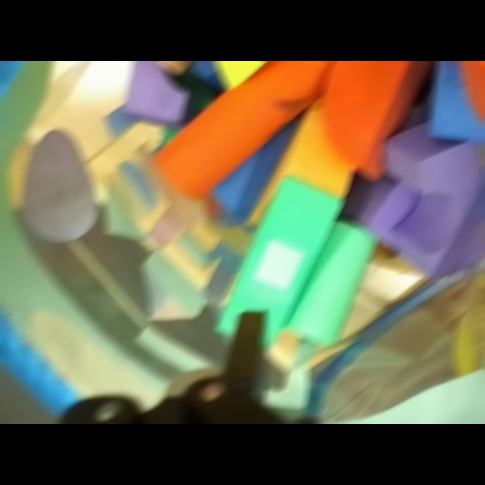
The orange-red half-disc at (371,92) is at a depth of 31 centimetres.
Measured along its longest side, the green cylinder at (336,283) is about 8 centimetres.
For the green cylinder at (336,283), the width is 3 centimetres.
